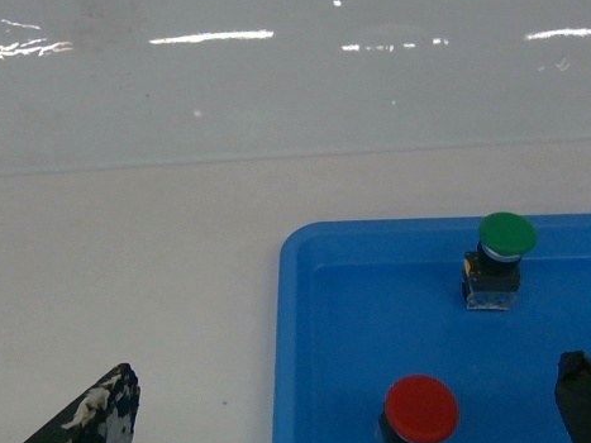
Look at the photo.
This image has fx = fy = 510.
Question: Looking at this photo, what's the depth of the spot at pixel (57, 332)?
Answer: The depth is 0.399m.

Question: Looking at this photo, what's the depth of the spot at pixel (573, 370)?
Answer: The depth is 0.092m.

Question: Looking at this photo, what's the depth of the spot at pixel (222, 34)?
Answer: The depth is 0.502m.

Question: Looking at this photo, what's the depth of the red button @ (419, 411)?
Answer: The depth is 0.255m.

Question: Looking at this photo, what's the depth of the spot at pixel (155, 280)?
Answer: The depth is 0.429m.

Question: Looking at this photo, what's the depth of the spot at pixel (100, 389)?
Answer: The depth is 0.086m.

